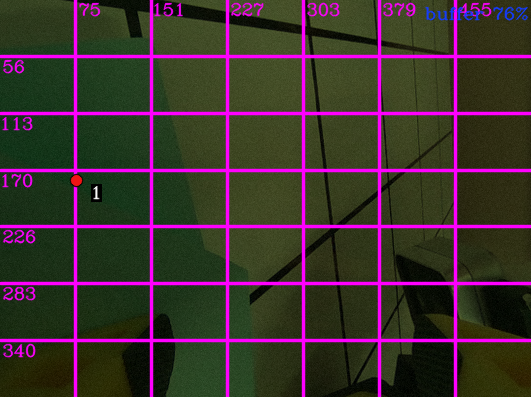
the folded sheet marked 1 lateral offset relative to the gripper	left by 48 mm
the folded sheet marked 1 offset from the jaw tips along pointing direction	7 mm
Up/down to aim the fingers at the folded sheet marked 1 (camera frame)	up
